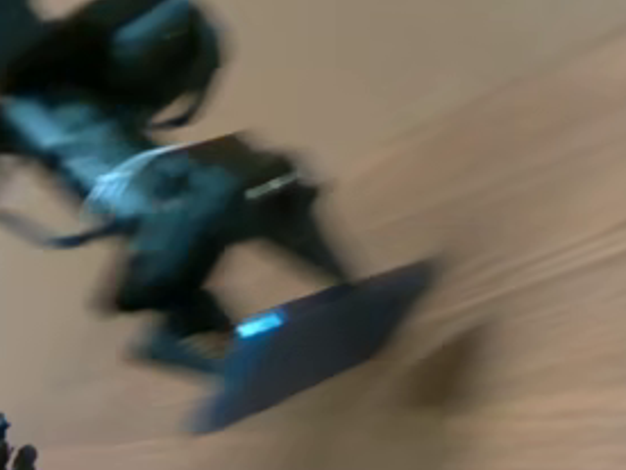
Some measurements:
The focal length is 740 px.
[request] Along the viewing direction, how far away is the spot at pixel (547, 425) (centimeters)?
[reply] 34.6 cm
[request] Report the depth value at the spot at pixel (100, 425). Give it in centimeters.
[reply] 77.7 cm
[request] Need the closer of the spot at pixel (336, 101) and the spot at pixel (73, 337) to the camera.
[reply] The spot at pixel (336, 101)
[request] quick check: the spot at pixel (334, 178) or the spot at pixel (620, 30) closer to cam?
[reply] The spot at pixel (620, 30)
